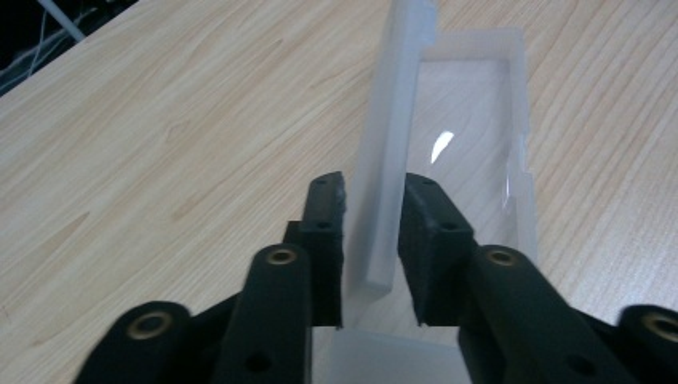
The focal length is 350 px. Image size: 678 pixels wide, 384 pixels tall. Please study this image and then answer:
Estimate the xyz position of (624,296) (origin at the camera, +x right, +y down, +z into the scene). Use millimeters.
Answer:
(111, 41, 134)

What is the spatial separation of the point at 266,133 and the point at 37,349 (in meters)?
0.163

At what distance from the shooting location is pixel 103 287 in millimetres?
185

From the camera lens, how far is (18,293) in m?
0.195

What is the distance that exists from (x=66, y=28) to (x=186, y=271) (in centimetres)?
163.6

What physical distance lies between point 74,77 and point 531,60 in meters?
0.352

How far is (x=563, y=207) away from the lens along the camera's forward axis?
6.14 inches

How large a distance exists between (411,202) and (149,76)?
0.263 meters

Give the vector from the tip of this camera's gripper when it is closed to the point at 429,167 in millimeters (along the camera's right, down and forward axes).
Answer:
(37, -20, 67)

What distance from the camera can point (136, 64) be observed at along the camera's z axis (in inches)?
11.13

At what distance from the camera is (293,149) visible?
20.4 cm

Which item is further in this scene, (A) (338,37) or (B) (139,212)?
(A) (338,37)

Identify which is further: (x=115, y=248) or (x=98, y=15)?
(x=98, y=15)

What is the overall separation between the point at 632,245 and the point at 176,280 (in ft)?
0.686

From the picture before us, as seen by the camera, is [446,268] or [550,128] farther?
[550,128]

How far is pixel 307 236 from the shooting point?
0.078 meters

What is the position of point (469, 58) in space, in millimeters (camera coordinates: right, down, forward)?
(80, -82, 212)

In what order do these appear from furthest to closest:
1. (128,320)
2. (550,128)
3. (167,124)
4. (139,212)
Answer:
(167,124) > (139,212) > (550,128) > (128,320)

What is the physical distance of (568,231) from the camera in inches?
5.92

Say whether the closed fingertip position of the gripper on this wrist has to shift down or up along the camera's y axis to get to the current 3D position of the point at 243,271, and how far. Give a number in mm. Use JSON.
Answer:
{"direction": "down", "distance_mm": 32}

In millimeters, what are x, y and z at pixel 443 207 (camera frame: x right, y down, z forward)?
(26, 4, 85)

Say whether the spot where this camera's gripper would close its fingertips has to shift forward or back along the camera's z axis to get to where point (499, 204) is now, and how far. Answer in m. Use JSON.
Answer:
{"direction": "forward", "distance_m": 0.049}

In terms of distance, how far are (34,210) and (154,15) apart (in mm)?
200

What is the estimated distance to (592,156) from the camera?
165mm

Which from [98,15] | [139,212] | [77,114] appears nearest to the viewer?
[139,212]

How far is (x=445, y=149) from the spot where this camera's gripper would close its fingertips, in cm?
9.0

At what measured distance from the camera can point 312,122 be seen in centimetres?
21.2
